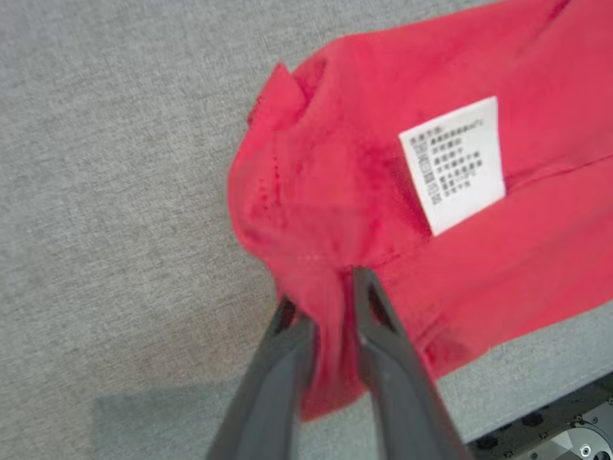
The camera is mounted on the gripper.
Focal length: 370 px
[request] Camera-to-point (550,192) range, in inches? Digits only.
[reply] 5.6
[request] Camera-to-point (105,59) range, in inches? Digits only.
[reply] 5.6
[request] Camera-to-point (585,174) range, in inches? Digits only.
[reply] 5.7
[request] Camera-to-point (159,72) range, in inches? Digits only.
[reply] 5.6
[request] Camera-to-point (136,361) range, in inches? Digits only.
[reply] 5.5
